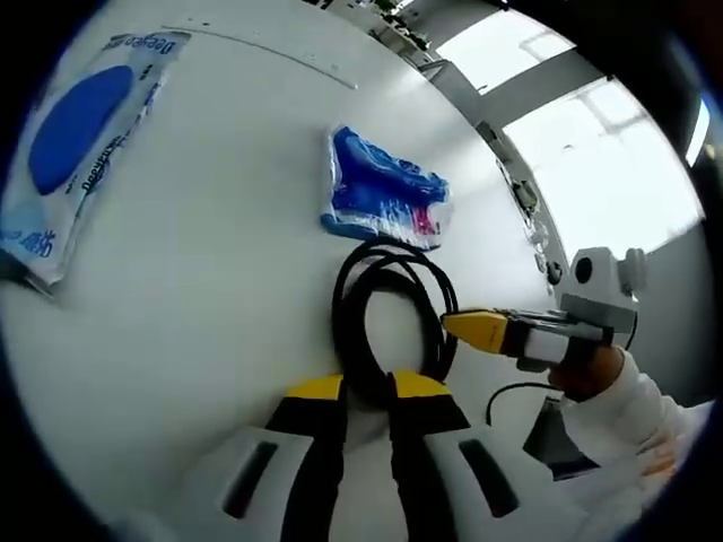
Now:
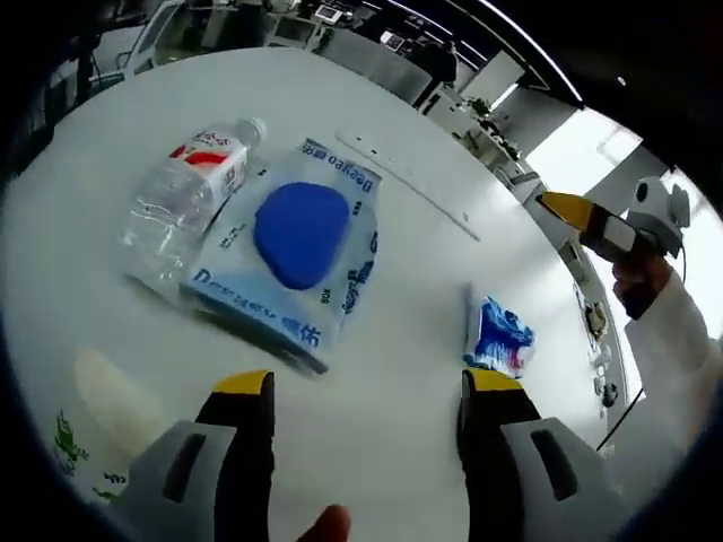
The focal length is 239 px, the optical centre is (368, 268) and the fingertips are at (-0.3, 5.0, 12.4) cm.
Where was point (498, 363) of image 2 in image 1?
[392, 225]
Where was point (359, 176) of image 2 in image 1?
[159, 42]
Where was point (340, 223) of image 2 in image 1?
[116, 94]
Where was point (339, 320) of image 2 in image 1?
[75, 207]
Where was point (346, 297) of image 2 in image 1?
[91, 172]
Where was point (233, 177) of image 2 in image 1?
out of view
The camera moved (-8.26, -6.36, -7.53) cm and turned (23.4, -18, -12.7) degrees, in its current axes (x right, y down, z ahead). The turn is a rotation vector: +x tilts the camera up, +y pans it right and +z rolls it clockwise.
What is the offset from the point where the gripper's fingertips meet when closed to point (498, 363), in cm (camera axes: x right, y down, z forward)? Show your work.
In image 1: (392, 225)
Lens distortion: too large to triangulate
Estimated depth ≈ 24.1 cm
Right of the camera ≈ 15.7 cm
Down from the camera ≈ 11.4 cm
From the fingertips = (right, down, depth) - fingertips = (15.7, 11.4, 24.1) - (-0.3, 5.0, 12.4) = (16.0, 6.4, 11.7) cm
Is that point where the fingertips would close? no
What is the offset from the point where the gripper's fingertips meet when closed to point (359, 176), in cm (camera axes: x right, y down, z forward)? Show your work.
In image 1: (159, 42)
Lens distortion: too large to triangulate
Estimated depth ≈ 24.9 cm
Right of the camera ≈ -1.0 cm
Down from the camera ≈ -10.1 cm
From the fingertips = (right, down, depth) - fingertips = (-1.0, -10.1, 24.9) - (-0.3, 5.0, 12.4) = (-0.7, -15.1, 12.5) cm
Is that point where the fingertips would close? no
